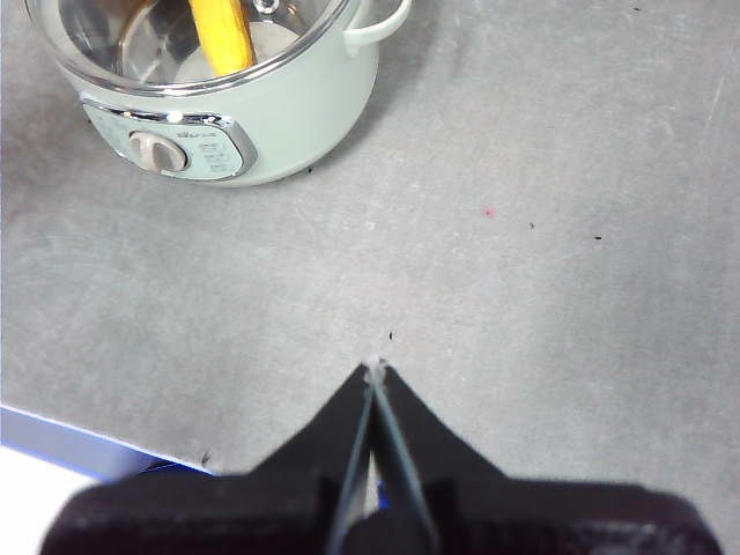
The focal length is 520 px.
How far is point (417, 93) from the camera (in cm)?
47.7
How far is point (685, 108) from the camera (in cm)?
46.0
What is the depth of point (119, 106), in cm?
33.8
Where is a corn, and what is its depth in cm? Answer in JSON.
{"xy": [220, 17], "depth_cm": 40.6}
